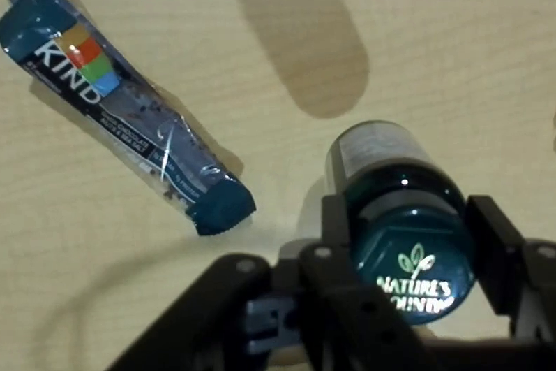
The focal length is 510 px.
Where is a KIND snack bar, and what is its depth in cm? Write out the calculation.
Location: (51, 40)
Endpoints: (11, 0), (235, 224)
Size in the image = sqrt((235 - 11)**2 + (224 - 0)**2) = 317 px
Real size ~ 15.4 cm
Depth = focal length * real size / size in the image = 510 * 15.4 / 317 = 24.8 cm
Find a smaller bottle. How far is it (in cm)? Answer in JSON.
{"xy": [405, 202], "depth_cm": 15.3}
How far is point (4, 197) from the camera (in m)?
0.293
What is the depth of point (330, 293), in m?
0.102
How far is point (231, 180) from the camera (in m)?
0.290
